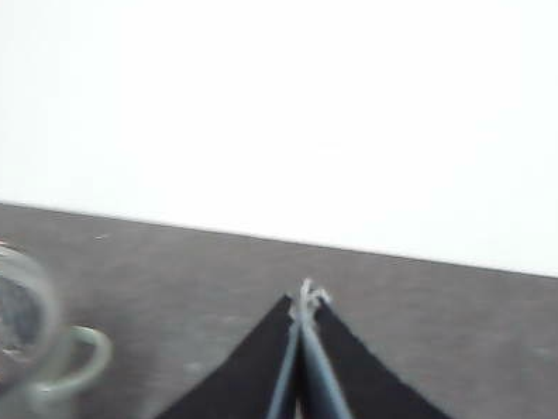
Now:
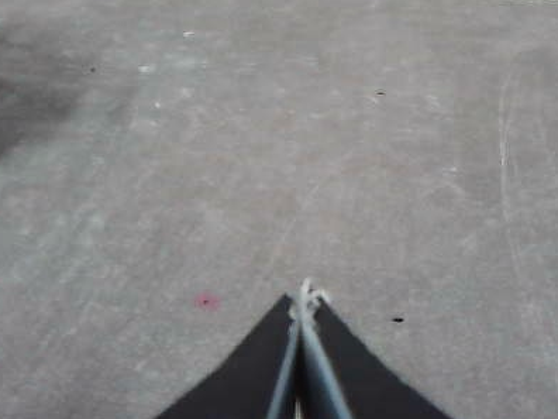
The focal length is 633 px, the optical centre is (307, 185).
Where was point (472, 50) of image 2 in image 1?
[460, 346]
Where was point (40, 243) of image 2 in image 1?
out of view
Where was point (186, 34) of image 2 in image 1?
[229, 322]
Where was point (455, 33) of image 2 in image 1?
[449, 322]
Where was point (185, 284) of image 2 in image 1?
out of view
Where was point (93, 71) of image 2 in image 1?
[156, 370]
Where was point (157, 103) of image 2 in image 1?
hidden
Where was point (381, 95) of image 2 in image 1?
hidden
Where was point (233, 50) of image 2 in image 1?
hidden
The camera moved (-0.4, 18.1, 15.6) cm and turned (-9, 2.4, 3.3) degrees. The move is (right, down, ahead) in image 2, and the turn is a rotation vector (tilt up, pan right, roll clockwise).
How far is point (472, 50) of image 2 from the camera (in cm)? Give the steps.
In image 1: (460, 346)
Lens distortion: small
Corrected for the turn = (460, 346) rotated by (9, -2.4, -3.3) degrees = (434, 235)
Disparity in y = 235 - 50 = 185 px
Pixels from centre = 235 - 185 = 50 px
Depth = (focal length * move down - pixels from centre * move ahead) / disparity = (633 * 18.1 - 50 * 15.6) / 185 = (11457.3 - 780) / 185 = 10677.3 / 185 = 57.7 cm
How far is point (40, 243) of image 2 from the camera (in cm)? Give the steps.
In image 1: out of view, so can't triangulate
Depth ≈ 32.2 cm
